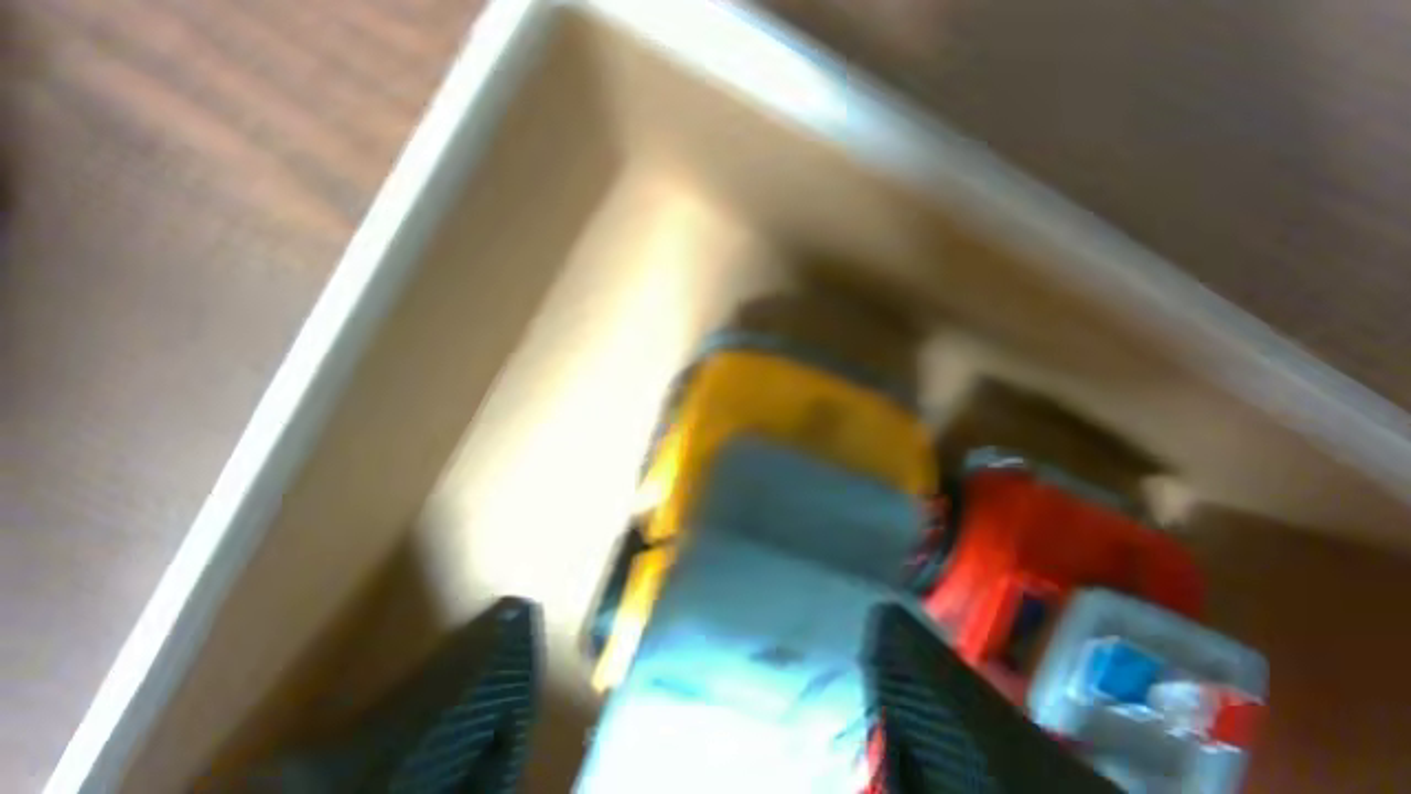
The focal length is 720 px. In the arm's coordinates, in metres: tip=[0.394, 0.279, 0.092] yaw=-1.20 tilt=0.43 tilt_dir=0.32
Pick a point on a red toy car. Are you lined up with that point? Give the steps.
Red toy car: at (1059, 576)
Going straight down, the gripper lands at: (695, 608)
Offset right in the image ≈ 0.073 m
Offset up in the image ≈ 0.000 m
Image right, in the arm's axes = (cos(yaw), sin(yaw)) = (cos(-1.20), sin(-1.20)) = (0.362, -0.932)
Image up, in the arm's axes = (-sin(yaw), cos(yaw)) = (0.932, 0.362)
Move = offset right × image right + offset up × image up = 0.073 × (0.362, -0.932) + 0.000 × (0.932, 0.362) = (0.026, -0.068) m
Target = tip + move = (0.394, 0.279) + (0.026, -0.068) = (0.420, 0.211) m
Length of the move = √(0.026² + (-0.068)²) = 0.073 m
Lined up (within 0.02 m)? 0.073 ≥ 0.02, so no
